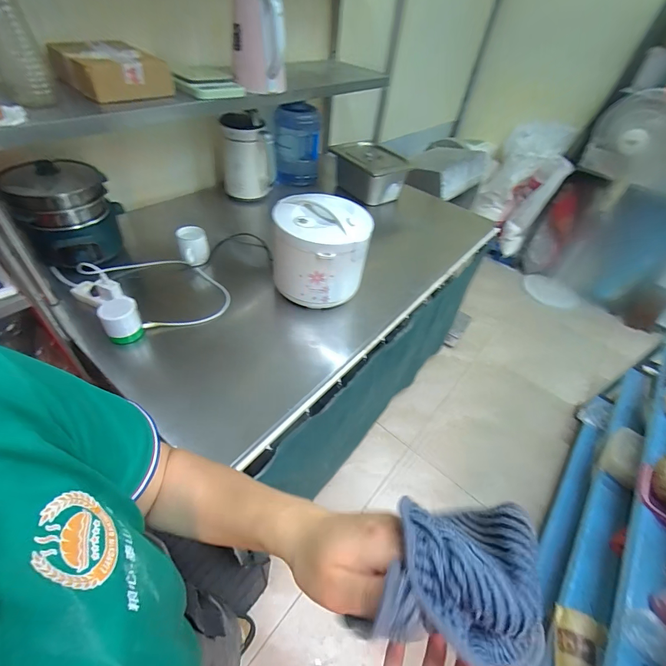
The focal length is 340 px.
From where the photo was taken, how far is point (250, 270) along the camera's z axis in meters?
1.192

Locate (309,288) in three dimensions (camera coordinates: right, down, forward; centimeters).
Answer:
(-6.4, -11.9, 91.1)

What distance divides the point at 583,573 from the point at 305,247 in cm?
121.6

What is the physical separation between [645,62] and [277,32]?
2.050m

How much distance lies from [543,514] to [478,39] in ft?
8.161

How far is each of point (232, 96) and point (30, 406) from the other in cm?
108.5

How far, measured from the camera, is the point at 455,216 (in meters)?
1.574

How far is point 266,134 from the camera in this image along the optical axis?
49.99 inches

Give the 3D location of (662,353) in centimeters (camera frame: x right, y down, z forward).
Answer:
(133.1, 8.5, 137.5)

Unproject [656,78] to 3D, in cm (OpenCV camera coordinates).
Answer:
(172.1, -135.7, 181.1)

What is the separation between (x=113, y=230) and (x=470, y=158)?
5.997ft

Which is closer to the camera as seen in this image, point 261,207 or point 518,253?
point 261,207

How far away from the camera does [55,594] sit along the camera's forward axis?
174 millimetres

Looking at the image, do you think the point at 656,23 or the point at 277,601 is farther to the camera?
the point at 656,23

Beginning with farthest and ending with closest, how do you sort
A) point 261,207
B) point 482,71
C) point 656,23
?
point 482,71, point 656,23, point 261,207

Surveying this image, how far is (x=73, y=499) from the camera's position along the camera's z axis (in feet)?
0.696

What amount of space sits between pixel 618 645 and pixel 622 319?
2.209 metres

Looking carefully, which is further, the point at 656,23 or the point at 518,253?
the point at 518,253

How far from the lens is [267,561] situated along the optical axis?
1191 mm

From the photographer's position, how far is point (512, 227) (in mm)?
2473

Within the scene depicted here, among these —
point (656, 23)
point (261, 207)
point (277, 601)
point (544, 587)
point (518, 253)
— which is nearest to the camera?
point (544, 587)

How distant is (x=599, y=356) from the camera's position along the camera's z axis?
2.064 m

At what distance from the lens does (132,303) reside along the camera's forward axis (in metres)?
0.869
